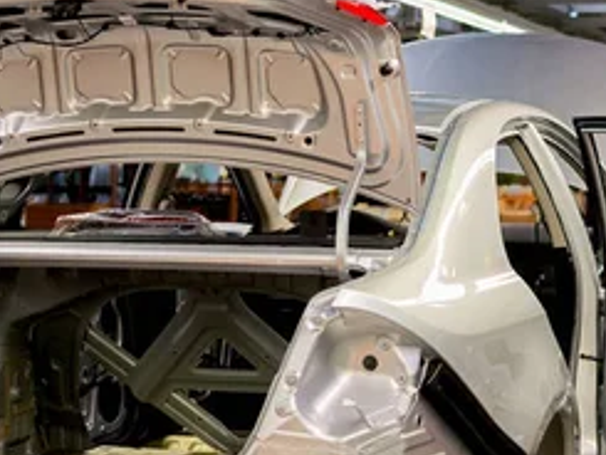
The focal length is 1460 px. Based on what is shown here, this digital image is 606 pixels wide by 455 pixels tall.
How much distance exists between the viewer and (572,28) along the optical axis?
69.9 feet

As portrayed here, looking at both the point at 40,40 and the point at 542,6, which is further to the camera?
the point at 542,6

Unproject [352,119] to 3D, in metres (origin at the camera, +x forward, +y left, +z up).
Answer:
(3.32, -0.11, 0.25)

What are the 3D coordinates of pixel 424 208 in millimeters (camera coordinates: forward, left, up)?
(3191, -266, 41)

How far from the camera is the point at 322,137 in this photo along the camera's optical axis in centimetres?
335

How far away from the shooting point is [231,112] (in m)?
3.45

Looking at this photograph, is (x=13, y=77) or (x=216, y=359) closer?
(x=13, y=77)

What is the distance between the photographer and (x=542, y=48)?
8921mm

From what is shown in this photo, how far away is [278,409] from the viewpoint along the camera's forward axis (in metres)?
2.76

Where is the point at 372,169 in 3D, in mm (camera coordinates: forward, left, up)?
(3286, -157, 131)

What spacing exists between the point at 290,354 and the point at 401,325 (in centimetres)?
22

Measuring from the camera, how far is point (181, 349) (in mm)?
4055

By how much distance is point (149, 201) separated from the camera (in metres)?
5.07

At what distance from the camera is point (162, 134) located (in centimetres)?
348

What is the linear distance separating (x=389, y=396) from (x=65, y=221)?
5.48 ft

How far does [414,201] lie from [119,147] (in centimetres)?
74

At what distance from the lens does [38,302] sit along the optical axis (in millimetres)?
3810

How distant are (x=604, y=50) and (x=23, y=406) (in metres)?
5.99

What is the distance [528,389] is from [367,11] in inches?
37.1

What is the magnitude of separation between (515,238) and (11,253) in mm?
2240

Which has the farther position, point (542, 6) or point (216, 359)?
point (542, 6)

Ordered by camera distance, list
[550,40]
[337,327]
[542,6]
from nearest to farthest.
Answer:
[337,327] → [550,40] → [542,6]

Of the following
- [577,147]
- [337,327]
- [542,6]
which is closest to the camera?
[337,327]
